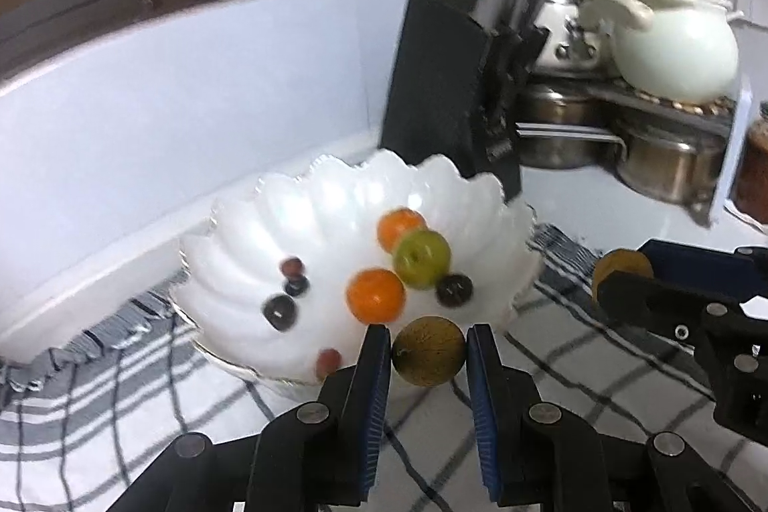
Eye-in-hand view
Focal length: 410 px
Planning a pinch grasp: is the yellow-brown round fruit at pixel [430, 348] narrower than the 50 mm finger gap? yes
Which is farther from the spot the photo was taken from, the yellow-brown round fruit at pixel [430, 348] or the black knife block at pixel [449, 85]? the black knife block
